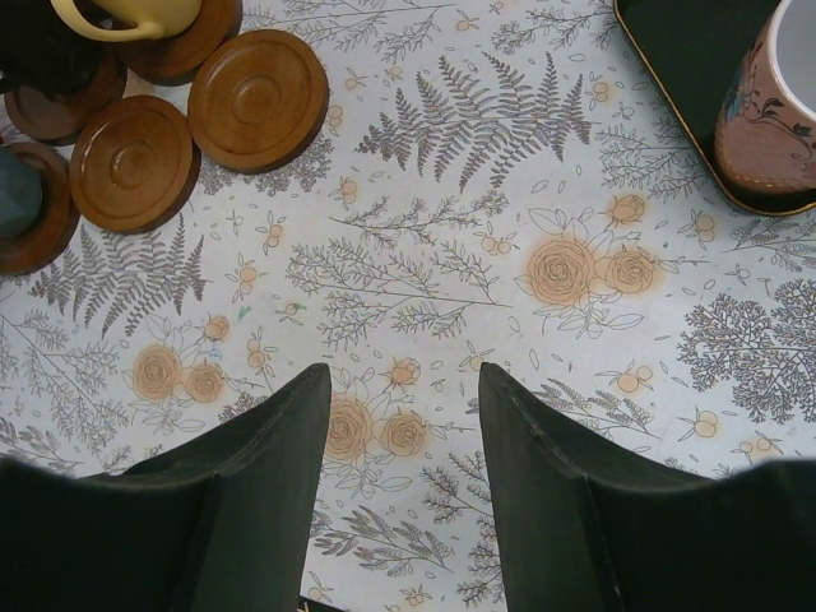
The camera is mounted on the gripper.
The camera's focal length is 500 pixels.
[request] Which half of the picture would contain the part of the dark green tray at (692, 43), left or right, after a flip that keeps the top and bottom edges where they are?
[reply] Left.
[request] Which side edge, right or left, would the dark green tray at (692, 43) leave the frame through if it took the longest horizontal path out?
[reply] Left.
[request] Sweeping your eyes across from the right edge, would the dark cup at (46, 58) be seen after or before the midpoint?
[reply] After.
